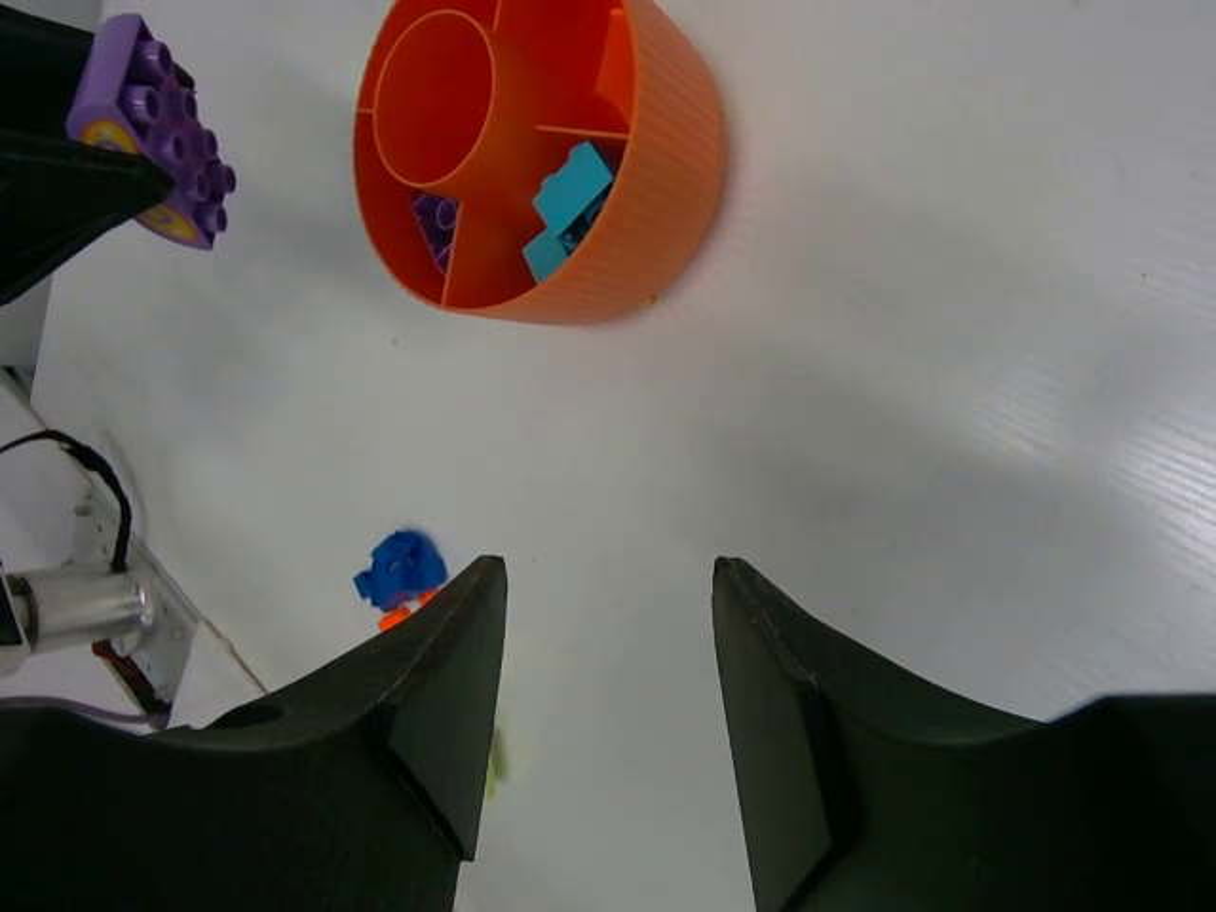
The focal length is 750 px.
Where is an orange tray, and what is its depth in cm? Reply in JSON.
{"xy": [462, 80], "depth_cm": 29.5}
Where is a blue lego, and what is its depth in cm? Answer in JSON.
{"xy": [407, 569], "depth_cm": 43.9}
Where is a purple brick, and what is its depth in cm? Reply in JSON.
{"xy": [133, 105], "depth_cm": 19.7}
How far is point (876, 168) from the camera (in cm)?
30.2
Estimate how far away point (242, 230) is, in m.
0.53
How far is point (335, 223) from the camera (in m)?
0.48
